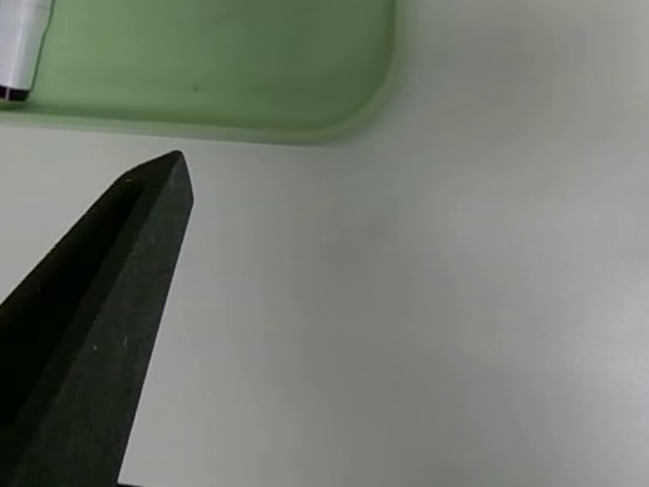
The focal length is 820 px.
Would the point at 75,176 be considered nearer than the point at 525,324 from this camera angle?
No

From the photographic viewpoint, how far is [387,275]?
0.300 m

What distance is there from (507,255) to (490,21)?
8.3cm

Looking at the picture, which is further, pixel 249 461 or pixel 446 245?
pixel 249 461

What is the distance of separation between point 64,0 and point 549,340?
22.0 centimetres

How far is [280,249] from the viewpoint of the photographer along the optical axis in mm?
309

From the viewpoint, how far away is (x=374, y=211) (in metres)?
0.299

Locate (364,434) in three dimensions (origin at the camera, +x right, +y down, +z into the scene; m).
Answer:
(0.016, 0.072, 0.310)

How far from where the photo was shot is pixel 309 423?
31.5cm

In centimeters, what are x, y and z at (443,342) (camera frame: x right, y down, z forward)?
(4.4, 3.6, 29.8)

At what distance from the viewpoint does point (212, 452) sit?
32.6 cm

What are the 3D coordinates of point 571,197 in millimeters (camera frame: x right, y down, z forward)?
(88, -16, 280)

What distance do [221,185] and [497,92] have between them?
0.354 feet

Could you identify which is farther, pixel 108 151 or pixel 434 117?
pixel 108 151

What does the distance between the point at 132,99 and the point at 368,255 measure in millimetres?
106

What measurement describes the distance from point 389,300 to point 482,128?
0.233 ft

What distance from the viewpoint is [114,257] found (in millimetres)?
107

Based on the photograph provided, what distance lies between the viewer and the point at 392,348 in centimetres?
30.3

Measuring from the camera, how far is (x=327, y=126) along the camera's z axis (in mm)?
296

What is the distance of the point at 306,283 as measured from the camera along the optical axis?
308mm

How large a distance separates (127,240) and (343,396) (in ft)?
0.692
